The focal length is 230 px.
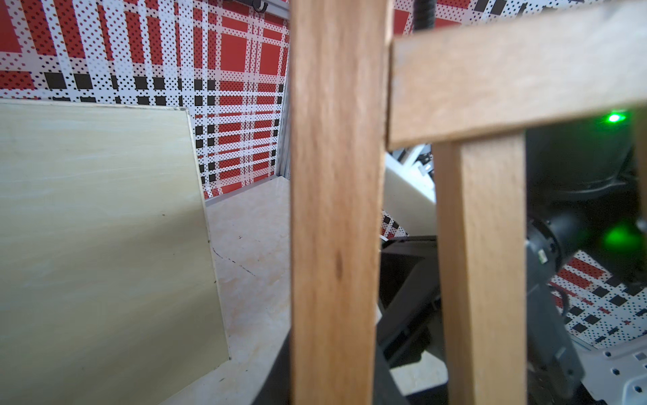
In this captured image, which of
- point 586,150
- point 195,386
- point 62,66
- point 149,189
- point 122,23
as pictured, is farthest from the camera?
point 122,23

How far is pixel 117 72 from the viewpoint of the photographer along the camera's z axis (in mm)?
388

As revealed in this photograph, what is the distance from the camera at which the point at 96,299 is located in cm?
20.6

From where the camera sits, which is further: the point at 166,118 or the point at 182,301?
the point at 182,301

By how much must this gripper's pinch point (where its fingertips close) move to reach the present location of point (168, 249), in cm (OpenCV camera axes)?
(-16.6, -0.2, 14.4)

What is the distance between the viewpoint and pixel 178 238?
0.799 feet

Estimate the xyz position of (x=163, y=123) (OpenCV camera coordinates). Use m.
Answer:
(-0.159, -0.070, 0.221)

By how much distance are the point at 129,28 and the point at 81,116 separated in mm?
303

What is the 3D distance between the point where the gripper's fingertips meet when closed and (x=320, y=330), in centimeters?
5.6

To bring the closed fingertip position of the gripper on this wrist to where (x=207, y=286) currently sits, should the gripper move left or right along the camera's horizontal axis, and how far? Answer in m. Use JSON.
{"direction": "left", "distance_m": 0.142}

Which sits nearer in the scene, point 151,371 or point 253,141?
point 151,371

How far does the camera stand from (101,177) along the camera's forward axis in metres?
0.198

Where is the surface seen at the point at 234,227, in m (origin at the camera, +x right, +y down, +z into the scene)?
(-0.231, 0.064, 0.567)

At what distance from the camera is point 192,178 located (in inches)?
9.63

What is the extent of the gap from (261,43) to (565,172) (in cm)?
65.2

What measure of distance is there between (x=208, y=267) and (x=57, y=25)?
1.254ft

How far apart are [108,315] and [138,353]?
0.170 feet

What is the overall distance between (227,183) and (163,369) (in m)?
0.522

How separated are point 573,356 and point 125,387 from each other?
354 millimetres

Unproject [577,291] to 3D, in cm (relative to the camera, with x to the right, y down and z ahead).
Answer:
(58.6, 19.9, 53.0)

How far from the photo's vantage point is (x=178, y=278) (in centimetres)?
24.8

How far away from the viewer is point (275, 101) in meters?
0.707

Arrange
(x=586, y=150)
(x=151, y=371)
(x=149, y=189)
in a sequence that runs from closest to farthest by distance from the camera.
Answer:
(x=586, y=150), (x=149, y=189), (x=151, y=371)

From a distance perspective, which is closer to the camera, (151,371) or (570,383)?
(570,383)

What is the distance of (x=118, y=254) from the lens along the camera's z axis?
0.697ft

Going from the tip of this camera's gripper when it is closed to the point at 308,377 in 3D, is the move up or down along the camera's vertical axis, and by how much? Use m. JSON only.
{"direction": "up", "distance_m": 0.016}

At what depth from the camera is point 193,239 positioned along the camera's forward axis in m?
0.253
